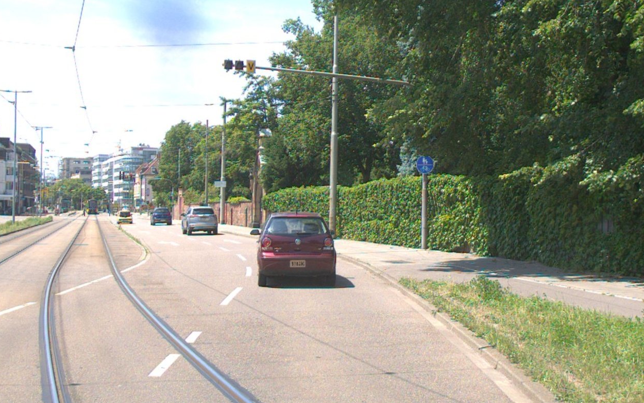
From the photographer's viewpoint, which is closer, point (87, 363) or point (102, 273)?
point (87, 363)

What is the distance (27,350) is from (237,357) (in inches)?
96.5

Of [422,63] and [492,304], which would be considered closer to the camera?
[492,304]

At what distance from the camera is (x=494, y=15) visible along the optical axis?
17.1m

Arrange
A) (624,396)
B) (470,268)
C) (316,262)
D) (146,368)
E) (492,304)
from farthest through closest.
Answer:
(470,268) → (316,262) → (492,304) → (146,368) → (624,396)

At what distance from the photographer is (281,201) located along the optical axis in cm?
5058

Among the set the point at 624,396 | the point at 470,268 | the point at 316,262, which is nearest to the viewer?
the point at 624,396

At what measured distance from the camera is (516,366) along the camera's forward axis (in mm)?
8126

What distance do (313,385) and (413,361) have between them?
1612mm

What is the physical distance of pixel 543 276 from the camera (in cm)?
1793

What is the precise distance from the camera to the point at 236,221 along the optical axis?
6868cm

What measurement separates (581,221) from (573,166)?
10.1 ft

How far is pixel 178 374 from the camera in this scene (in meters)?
8.24

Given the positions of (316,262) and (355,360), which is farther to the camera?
(316,262)

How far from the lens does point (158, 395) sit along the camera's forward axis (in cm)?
716

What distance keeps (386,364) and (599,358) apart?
2.13m

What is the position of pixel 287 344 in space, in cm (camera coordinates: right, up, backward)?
(-42, -163, -995)

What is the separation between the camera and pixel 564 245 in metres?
19.9

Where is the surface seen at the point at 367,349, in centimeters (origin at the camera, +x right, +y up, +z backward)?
(52, -163, -967)

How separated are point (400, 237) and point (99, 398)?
81.1ft

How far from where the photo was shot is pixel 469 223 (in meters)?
25.5

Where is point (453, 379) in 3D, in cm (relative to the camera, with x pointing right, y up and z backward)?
(125, -160, -787)

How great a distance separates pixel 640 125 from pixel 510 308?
5534mm
